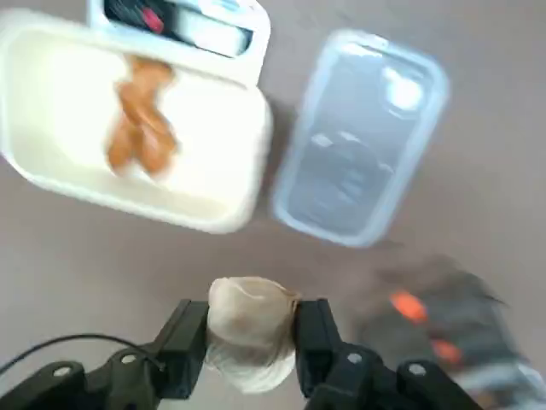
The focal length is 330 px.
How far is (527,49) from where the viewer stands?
0.897 feet

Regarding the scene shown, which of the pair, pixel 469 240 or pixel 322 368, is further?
pixel 469 240

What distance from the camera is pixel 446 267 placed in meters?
0.35

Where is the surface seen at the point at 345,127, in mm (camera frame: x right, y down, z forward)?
(66, -76, 311)

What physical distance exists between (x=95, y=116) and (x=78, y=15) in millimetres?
92

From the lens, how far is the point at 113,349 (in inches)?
17.65

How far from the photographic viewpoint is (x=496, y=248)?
0.34 m

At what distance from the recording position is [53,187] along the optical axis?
262 millimetres

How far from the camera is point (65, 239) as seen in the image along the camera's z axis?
39.0cm

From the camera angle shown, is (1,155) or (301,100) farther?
(1,155)

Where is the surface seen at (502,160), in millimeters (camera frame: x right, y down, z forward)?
(214, -46, 307)

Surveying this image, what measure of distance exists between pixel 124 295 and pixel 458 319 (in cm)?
40.1

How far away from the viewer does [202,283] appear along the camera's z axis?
393 millimetres

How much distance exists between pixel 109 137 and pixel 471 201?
1.148ft

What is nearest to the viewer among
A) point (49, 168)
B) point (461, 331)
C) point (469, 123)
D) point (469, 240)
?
point (49, 168)

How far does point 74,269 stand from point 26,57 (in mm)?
252

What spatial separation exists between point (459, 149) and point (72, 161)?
356 mm

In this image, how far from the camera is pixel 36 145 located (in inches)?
10.84

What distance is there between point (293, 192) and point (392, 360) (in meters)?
0.24

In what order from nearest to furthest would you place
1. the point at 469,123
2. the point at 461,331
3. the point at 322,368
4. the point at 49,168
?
the point at 322,368
the point at 49,168
the point at 469,123
the point at 461,331

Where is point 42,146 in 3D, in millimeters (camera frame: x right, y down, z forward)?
(-200, -53, 280)

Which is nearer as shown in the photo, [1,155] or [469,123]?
[469,123]

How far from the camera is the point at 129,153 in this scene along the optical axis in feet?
0.95
